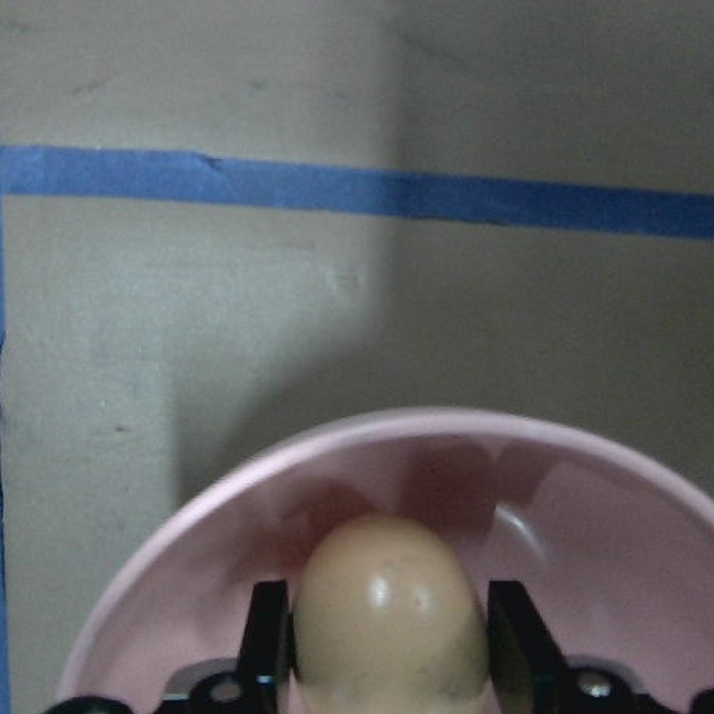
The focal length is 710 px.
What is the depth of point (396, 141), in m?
0.15
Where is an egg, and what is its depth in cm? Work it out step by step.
Position in the image: (390, 633)
Endpoints: (294, 623), (483, 623)
Span in the image = 483 - 294 = 189 px
True span ≈ 3.8 cm
Depth = focal length · true span / span in the image = 710 · 3.8 / 189 = 14.3 cm
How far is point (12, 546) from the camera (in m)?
0.17
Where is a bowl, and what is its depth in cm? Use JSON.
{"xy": [644, 580], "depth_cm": 15.0}
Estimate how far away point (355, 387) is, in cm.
16.5
